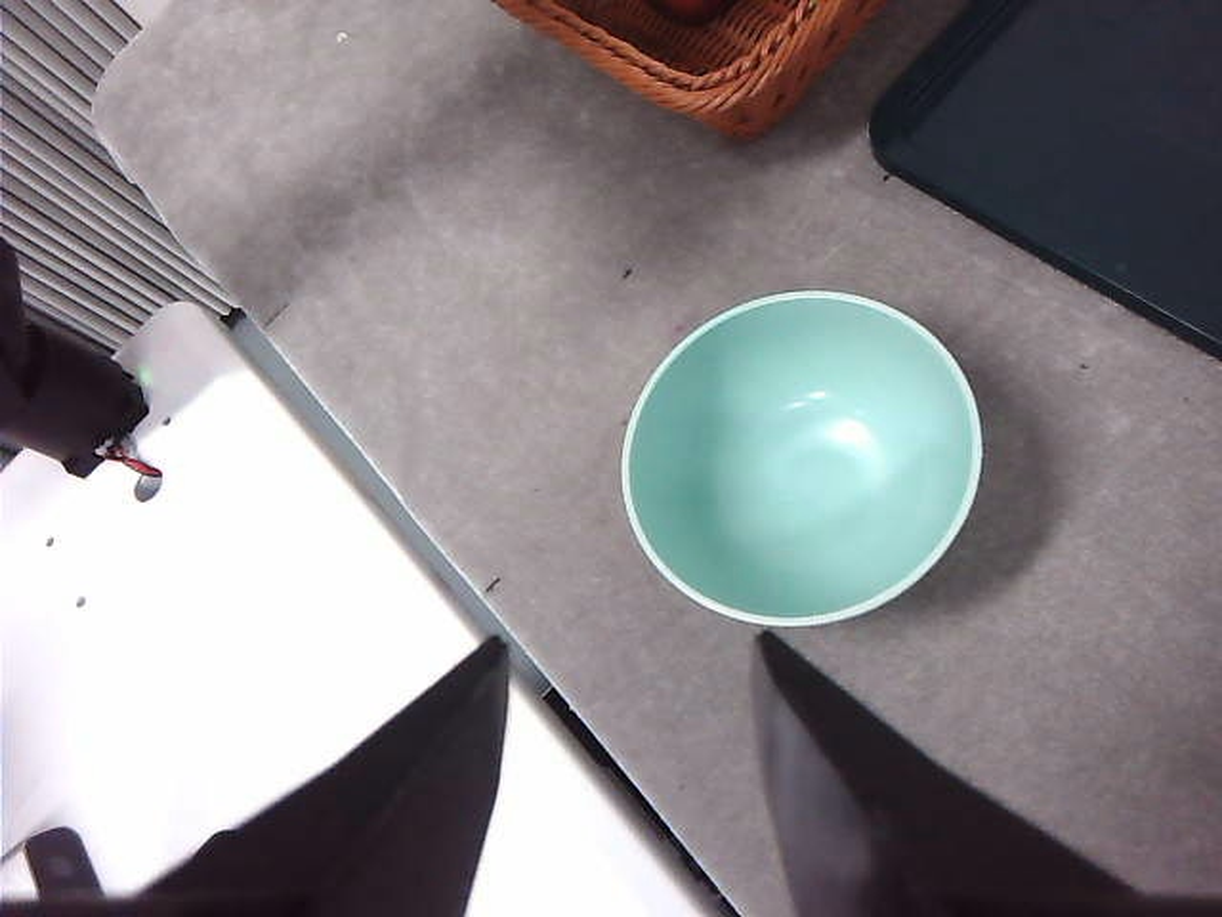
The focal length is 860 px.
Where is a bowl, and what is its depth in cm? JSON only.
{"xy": [804, 438], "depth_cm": 34.5}
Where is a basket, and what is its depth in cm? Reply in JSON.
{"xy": [736, 71], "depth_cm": 34.5}
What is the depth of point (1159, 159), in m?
0.331
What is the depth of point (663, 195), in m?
0.416
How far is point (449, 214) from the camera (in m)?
0.463
